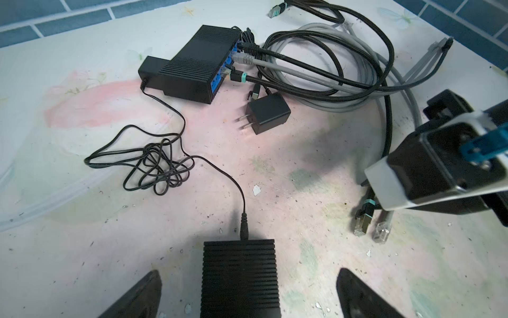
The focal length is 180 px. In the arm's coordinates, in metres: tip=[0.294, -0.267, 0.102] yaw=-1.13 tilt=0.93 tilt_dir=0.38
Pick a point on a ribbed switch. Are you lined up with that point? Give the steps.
Ribbed switch: pixel (238, 277)
Where the gripper would land if lowered vertically: (239, 273)
Error right in the image ≈ 0.000 m
Error up in the image ≈ -0.002 m
Image right, in the arm's axes = (cos(yaw), sin(yaw)) = (cos(-1.13), sin(-1.13)) = (0.427, -0.904)
Image up, in the arm's axes = (-sin(yaw), cos(yaw)) = (0.904, 0.427)
Move = error right × image right + error up × image up = 0.000 × (0.427, -0.904) + (-0.002) × (0.904, 0.427) = (-0.002, -0.001) m
New position = tip + move = (0.294, -0.267) + (-0.002, -0.001) = (0.292, -0.268) m
Distance to move = √((-0.002)² + (-0.001)²) = 0.002 m
Lined up (within 0.02 m)? 0.002 < 0.02, so yes
